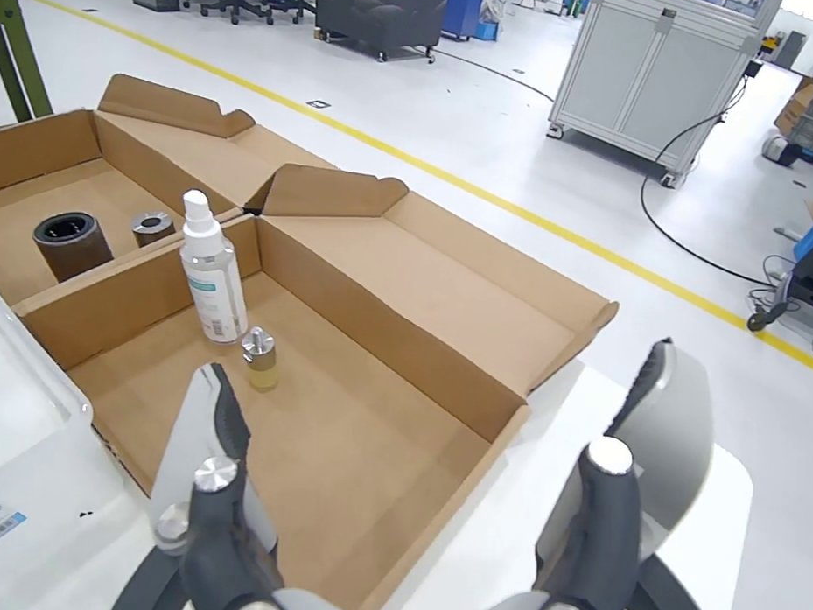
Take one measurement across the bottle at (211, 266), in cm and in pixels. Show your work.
Actual size: about 4.0 cm
Opposite edges: (185, 274), (236, 260)
Size in pixels = sqrt((236 - 185)^2 + (274 - 260)^2) = 53 px
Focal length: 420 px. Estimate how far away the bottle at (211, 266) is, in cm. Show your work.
Depth = focal length * actual size / size in pixels = 420 * 4.0 / 53 = 31.7 cm
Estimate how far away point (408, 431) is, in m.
0.360
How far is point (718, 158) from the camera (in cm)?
316.6
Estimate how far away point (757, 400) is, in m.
1.372
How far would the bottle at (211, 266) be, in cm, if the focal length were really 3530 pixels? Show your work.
Depth = focal length * actual size / size in pixels = 3530 * 4.0 / 53 = 266.4 cm
